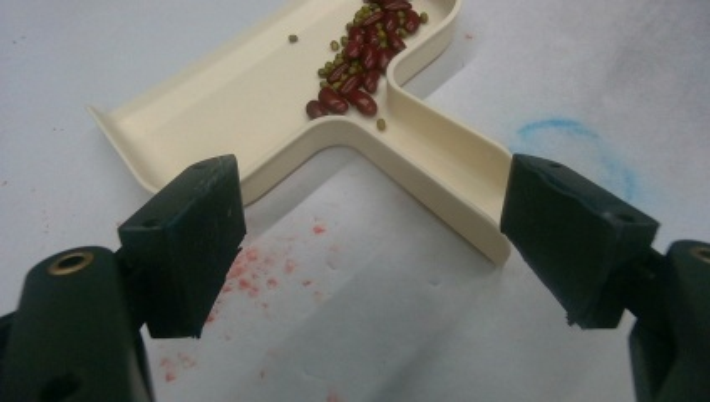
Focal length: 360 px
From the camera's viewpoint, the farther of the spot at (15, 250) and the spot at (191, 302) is the spot at (15, 250).
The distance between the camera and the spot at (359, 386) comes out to 11.3 cm.
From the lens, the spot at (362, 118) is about 16.6 cm away.
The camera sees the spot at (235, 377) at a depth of 11.9 cm.
